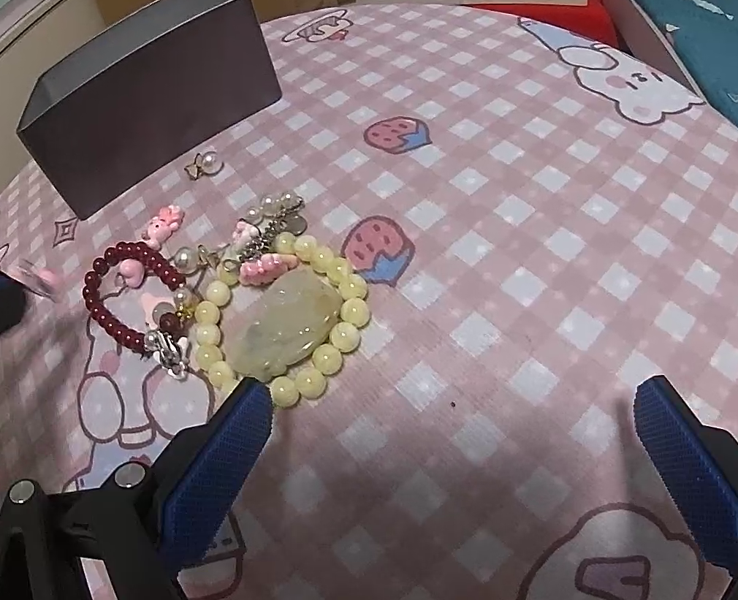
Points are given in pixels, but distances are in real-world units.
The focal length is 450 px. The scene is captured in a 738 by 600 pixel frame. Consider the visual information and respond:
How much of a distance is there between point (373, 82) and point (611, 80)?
133 mm

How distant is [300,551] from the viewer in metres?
0.12

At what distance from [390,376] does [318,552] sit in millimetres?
60

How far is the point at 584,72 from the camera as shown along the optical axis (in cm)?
20.4

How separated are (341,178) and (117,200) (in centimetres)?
13.8

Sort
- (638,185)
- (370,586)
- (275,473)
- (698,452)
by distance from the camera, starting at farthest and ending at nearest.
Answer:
1. (638,185)
2. (275,473)
3. (370,586)
4. (698,452)

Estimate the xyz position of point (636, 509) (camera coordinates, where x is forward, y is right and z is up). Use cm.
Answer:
(10.2, 7.2, -6.2)

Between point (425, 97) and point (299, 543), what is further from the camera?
point (425, 97)

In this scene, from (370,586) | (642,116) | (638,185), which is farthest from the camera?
(642,116)

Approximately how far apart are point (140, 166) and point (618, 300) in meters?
0.24

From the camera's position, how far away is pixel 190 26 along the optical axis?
18.2 cm

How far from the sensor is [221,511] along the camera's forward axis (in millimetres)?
89

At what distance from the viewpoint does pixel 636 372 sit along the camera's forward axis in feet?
0.40

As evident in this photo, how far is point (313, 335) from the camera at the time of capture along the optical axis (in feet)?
0.48

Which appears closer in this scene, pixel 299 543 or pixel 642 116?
pixel 299 543

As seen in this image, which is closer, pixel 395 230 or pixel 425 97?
pixel 395 230

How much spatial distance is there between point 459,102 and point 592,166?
7.6 centimetres

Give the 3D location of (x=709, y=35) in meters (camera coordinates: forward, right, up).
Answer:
(0.669, 0.747, 0.595)

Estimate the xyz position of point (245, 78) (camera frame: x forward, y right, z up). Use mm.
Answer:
(220, -72, 117)

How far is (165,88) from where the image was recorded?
7.88 inches

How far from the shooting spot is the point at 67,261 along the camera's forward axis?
0.21 meters

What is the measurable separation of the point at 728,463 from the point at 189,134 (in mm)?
266

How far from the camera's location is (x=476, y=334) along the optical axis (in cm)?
14.2
